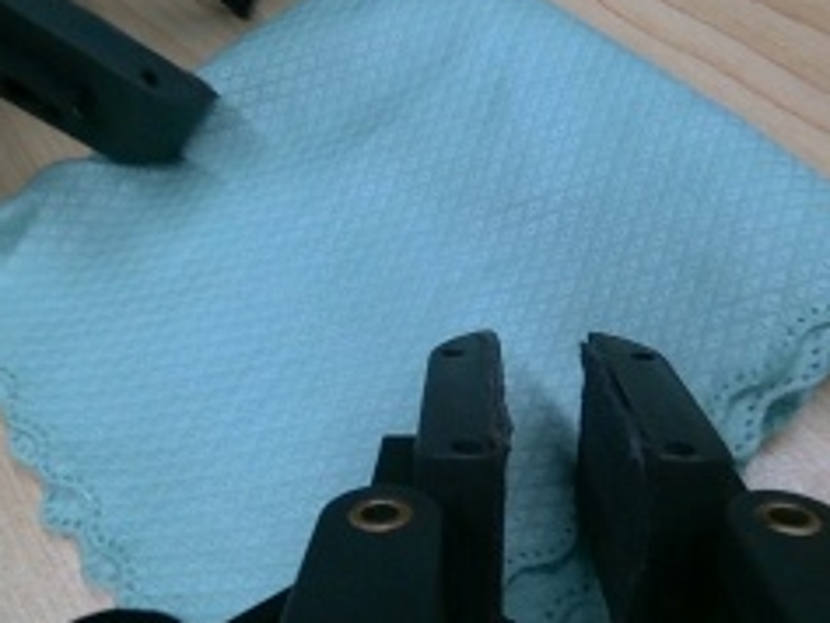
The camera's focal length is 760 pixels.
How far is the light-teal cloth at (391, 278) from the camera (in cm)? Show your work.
Real size ≈ 12.3 cm
Endpoints: (101, 582), (614, 46)
Size in pixels = √((614 - 101)² + (582 - 46)²) = 742 px
Depth = focal length × real size / size in pixels = 760 × 12.3 / 742 = 12.6 cm
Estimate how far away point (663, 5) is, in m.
0.161
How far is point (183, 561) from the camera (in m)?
0.100
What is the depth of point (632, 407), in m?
0.079
